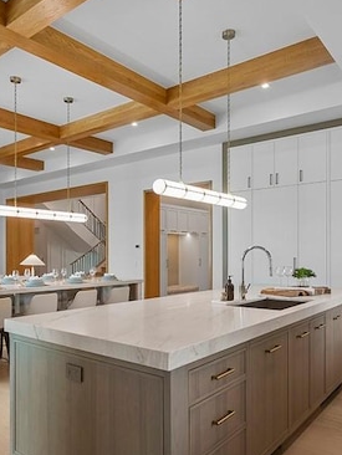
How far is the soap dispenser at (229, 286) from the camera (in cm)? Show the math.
Endpoints: (229, 275), (228, 301)
Actual size: about 19.4 cm
Size in pixels = sqrt((229 - 228)^2 + (301 - 275)^2) = 26 px
Focal length: about 420 px
Distance = focal length * actual size / size in pixels = 420 * 19.4 / 26 = 313.4 cm
